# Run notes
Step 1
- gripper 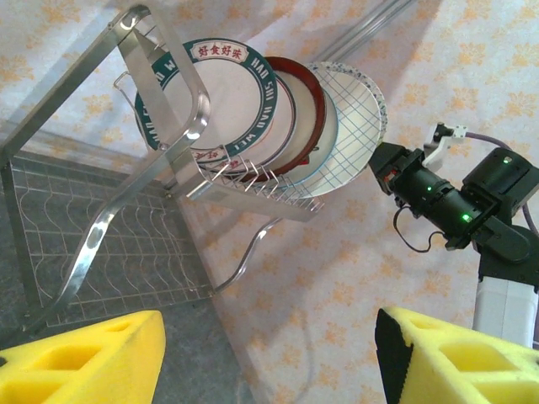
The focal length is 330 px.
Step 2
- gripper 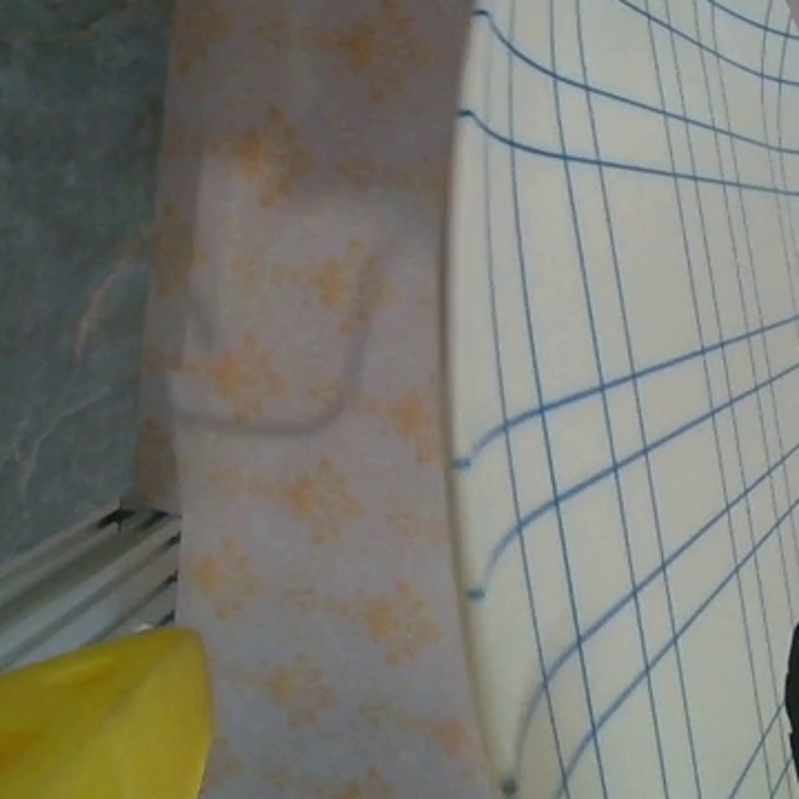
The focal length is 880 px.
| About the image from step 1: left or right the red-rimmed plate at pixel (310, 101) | right |
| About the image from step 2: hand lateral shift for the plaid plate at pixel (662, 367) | right: 2.8 centimeters |
